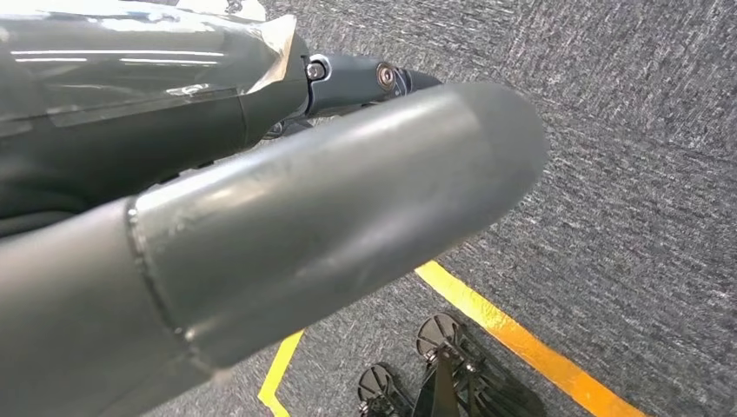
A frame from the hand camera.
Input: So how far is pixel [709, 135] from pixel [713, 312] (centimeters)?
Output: 16.7 cm
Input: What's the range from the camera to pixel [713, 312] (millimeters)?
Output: 353 mm
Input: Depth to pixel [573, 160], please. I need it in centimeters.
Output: 40.7 cm
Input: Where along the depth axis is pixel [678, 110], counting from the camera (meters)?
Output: 0.353 m
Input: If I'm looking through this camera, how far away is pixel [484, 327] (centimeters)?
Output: 48.3 cm
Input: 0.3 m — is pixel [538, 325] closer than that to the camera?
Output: no
